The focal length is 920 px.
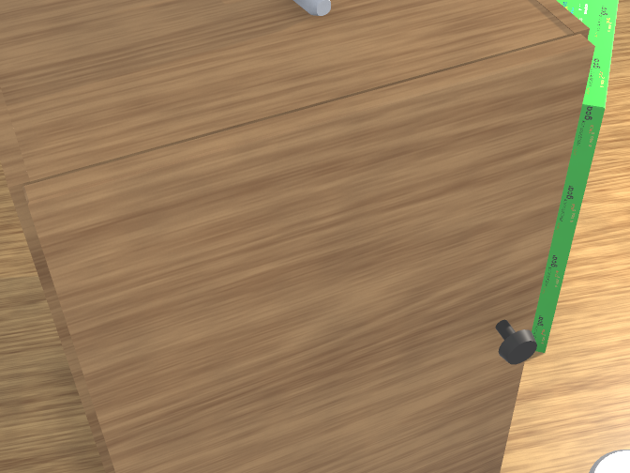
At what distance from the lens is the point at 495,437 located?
77.9cm

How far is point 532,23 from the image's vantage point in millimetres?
529

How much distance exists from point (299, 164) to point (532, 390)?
0.507m

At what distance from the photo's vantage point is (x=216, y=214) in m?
0.481

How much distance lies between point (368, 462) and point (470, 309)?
0.164m

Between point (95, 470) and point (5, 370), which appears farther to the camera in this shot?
point (5, 370)

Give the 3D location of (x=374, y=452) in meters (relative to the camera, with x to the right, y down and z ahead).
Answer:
(0.046, 0.167, 0.712)

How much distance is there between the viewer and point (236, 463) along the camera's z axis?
0.644 metres

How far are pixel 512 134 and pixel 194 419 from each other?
0.266 meters

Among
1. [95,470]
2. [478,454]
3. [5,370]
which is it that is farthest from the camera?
[5,370]

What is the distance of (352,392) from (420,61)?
0.819 feet

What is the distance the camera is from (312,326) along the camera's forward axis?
57.6 cm

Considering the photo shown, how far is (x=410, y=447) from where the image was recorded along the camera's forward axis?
0.729 metres

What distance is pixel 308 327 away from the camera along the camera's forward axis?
0.576 meters

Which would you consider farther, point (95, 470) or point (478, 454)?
point (95, 470)

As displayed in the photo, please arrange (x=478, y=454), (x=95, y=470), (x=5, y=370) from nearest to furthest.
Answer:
(x=478, y=454) < (x=95, y=470) < (x=5, y=370)

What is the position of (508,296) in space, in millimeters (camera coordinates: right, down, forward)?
(135, 42, 644)

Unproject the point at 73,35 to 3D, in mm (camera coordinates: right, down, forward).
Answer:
(-138, -115, 530)

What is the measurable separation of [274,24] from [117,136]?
0.412 feet

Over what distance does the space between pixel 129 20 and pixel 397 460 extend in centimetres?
40.1

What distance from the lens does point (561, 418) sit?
0.875 meters

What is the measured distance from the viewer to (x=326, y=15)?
0.539 meters
